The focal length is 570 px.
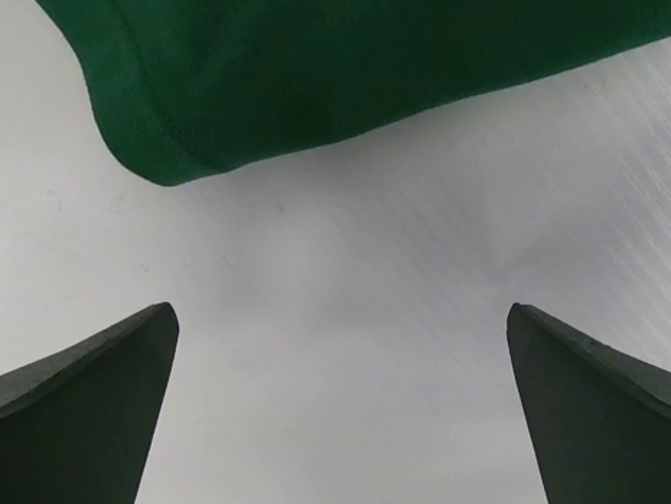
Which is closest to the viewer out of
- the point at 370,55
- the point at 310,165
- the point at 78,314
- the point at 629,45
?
the point at 629,45

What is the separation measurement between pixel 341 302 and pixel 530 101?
87mm

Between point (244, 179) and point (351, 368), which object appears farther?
point (351, 368)

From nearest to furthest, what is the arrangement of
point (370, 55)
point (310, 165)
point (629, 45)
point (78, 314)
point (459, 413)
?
1. point (629, 45)
2. point (370, 55)
3. point (310, 165)
4. point (459, 413)
5. point (78, 314)

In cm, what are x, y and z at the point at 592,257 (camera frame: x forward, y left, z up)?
(14.1, -6.7, -0.2)

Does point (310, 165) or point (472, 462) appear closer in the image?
point (310, 165)

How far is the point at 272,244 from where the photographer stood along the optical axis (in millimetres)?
181

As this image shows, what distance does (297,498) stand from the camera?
9.89 inches

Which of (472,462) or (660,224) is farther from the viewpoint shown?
(472,462)

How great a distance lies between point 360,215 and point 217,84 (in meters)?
0.055

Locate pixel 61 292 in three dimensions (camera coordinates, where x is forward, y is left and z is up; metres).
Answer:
(0.241, 0.121, -0.018)

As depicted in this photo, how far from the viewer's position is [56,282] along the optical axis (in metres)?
0.238

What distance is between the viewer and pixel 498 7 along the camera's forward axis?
0.117 metres

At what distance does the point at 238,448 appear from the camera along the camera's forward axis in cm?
24.9

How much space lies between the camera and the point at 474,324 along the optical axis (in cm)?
16.6

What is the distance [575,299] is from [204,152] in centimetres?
11.6

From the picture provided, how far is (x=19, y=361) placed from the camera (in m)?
0.287

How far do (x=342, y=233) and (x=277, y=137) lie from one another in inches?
1.36

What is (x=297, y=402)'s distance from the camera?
217 mm

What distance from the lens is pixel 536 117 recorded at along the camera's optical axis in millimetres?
130

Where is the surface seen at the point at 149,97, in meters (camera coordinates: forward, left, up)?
(0.166, 0.056, 0.047)

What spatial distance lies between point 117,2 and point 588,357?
0.502 feet

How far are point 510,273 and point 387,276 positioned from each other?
0.122 feet
